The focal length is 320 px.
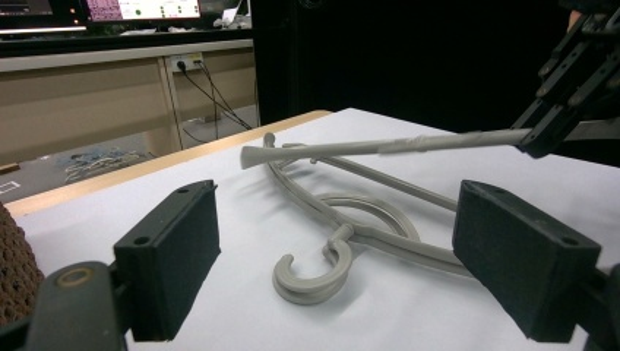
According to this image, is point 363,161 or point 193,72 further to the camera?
point 193,72

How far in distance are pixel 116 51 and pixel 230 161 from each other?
3.773 feet

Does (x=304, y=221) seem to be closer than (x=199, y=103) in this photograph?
Yes

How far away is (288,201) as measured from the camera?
1.257 feet

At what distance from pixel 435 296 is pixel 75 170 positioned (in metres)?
2.229

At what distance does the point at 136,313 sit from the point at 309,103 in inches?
59.03

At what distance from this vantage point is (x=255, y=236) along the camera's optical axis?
324 mm

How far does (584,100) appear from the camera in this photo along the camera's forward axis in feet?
0.739

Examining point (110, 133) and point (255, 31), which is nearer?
point (255, 31)

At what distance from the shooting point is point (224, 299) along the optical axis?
254mm

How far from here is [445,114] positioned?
0.996m

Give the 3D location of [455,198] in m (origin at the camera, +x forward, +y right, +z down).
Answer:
(0.382, 0.176, 0.027)

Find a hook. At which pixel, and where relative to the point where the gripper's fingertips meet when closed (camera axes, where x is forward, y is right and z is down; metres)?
[312, 288], offset (0.127, -0.008, 0.078)

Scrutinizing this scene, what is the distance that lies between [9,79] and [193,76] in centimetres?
69.6

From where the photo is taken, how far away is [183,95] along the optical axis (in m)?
1.610

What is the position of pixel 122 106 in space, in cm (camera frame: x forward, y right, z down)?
(145.1, -86.6, -32.1)

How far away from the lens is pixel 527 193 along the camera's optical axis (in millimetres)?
387

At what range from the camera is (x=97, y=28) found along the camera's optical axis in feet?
6.297
